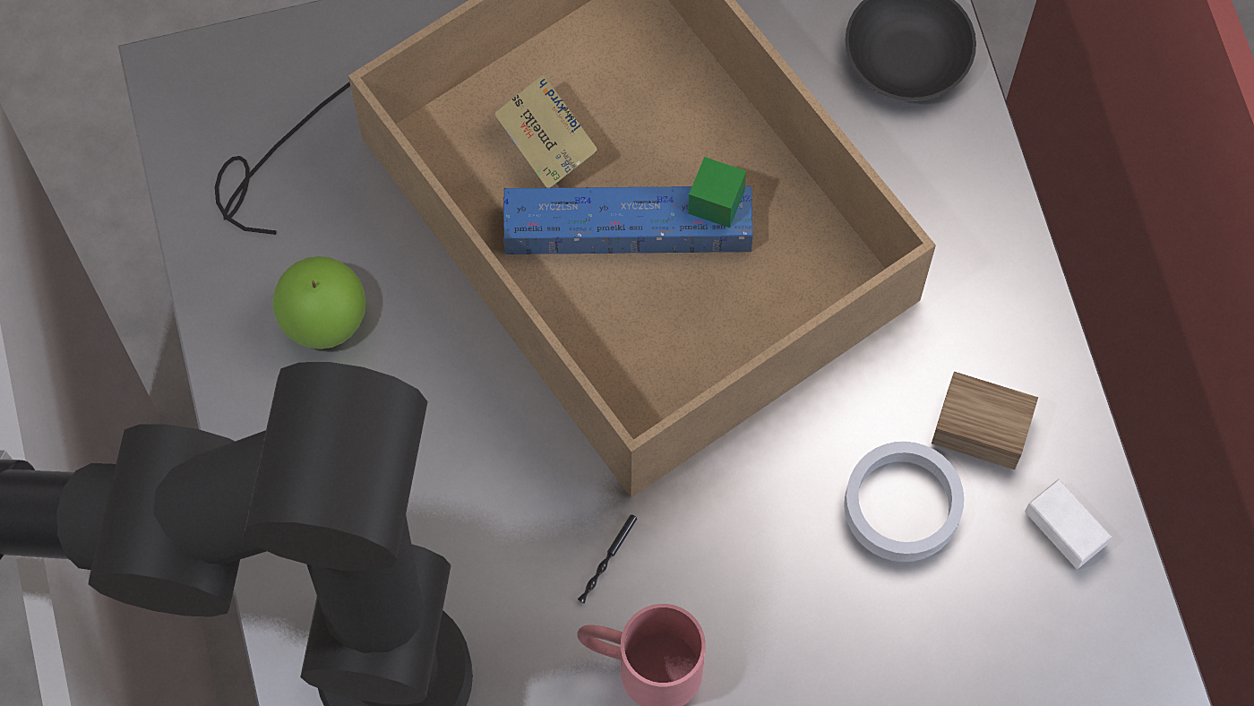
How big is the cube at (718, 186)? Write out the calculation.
True size ≈ 4.9 cm
Opposite edges: (707, 220), (726, 164)
Size in the image = √((726 - 707)² + (220 - 164)²) = 59 px
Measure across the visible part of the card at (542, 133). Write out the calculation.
True size ≈ 5.3 cm
Opposite edges: (520, 150), (571, 113)
Size in the image = √((571 - 520)² + (150 - 113)²) = 63 px
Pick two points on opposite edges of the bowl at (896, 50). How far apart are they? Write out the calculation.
True size ≈ 11.1 cm
Opposite edges: (846, 50), (974, 50)
Size in the image = 974 - 846 = 128 px
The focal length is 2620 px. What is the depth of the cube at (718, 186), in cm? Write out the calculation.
Distance from the camera = focal length × true size / size in the image = 2620 × 4.9 / 59 = 217.6 cm
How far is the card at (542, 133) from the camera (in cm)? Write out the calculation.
Distance from the camera = focal length × true size / size in the image = 2620 × 5.3 / 63 = 220.4 cm
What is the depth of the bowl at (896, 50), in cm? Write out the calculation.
Distance from the camera = focal length × true size / size in the image = 2620 × 11.1 / 128 = 227.2 cm
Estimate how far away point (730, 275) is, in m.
2.219
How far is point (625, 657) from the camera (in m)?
2.018
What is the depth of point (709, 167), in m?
2.175
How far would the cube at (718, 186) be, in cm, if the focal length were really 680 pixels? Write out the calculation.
Distance from the camera = focal length × true size / size in the image = 680 × 4.9 / 59 = 56.5 cm
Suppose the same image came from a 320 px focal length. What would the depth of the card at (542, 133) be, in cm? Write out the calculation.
Distance from the camera = focal length × true size / size in the image = 320 × 5.3 / 63 = 26.9 cm
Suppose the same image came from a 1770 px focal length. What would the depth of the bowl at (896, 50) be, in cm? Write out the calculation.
Distance from the camera = focal length × true size / size in the image = 1770 × 11.1 / 128 = 153.5 cm
